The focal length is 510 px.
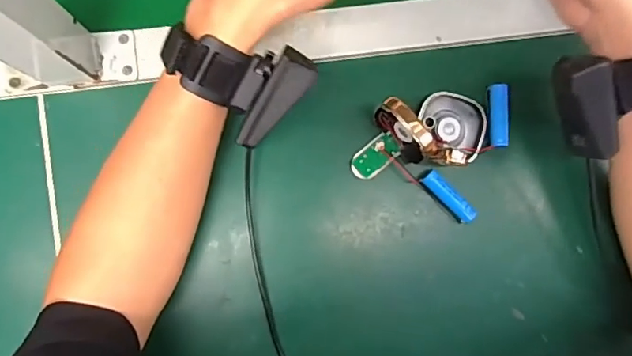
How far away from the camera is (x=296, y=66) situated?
32.6cm

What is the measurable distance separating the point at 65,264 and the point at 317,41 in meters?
0.248

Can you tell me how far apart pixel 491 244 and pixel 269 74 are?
0.232m

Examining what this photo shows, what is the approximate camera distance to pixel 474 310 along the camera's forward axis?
1.366 ft

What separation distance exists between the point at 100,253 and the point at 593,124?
0.322m

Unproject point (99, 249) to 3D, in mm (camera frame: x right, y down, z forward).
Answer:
(-131, 43, 313)

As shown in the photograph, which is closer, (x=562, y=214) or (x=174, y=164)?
(x=174, y=164)

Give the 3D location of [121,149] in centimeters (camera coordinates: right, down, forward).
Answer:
(-12.1, -1.7, 32.0)

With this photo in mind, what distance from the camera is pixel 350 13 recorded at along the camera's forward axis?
1.359ft

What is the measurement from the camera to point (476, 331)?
1.360 feet

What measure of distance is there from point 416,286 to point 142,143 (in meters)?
0.236

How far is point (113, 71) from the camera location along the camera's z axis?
400 millimetres

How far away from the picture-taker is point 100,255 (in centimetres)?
31.2

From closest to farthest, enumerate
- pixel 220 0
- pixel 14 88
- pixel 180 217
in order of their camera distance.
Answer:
pixel 220 0 < pixel 180 217 < pixel 14 88

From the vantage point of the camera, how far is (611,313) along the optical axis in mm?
418

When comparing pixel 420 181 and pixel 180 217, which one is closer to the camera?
pixel 180 217

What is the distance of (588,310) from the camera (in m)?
0.418

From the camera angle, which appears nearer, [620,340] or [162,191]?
[162,191]

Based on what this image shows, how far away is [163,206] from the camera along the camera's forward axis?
1.042 feet

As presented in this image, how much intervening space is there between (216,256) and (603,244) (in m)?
0.311

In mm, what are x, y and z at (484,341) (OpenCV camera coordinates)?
(136, 131, 414)

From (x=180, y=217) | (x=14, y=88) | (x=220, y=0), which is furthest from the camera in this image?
(x=14, y=88)

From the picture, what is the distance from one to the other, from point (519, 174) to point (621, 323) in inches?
5.73
